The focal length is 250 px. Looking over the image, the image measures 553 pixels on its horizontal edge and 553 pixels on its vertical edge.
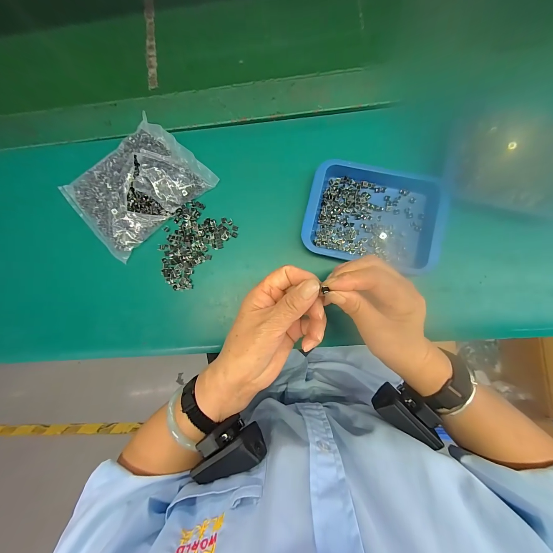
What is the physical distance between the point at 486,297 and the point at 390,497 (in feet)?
0.797

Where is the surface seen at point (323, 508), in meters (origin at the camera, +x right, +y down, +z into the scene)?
(0.032, 0.160, 0.169)

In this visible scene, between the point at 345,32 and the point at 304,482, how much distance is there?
0.526 m

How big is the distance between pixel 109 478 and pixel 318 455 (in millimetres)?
195

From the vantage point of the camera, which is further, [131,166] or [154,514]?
[131,166]

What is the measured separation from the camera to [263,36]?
1.140ft

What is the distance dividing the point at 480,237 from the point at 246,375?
0.345 meters

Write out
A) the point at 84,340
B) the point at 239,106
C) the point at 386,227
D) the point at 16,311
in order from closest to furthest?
the point at 386,227 → the point at 239,106 → the point at 16,311 → the point at 84,340

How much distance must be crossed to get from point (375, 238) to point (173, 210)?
0.261m

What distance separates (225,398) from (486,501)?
0.719 ft

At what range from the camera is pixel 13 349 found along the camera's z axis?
76.7cm

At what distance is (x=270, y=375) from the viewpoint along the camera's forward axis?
0.744ft

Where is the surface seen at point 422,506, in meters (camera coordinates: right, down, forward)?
(0.105, 0.166, 0.176)

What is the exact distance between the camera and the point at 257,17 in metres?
0.347

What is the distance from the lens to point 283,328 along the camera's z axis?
0.206 metres

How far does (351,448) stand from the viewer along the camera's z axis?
220 mm

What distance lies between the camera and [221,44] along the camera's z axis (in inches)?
13.96

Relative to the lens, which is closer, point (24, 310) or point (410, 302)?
point (410, 302)

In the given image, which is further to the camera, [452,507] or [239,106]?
[239,106]

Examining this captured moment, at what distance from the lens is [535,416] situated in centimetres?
79.4

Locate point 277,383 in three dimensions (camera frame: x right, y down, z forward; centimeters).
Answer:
(0.2, 17.0, 39.2)

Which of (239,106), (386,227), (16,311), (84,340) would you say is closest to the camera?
(386,227)

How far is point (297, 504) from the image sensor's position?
0.172 meters
